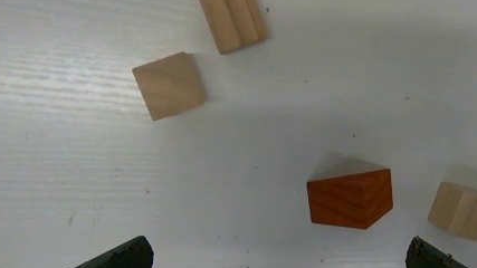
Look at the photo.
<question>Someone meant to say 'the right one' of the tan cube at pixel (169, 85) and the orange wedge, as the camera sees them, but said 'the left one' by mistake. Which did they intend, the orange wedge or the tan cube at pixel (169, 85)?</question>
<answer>the orange wedge</answer>
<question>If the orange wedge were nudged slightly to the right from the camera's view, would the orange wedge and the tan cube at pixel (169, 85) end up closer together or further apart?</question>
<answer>further apart</answer>
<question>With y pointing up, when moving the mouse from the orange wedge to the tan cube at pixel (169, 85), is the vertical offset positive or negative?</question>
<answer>positive</answer>
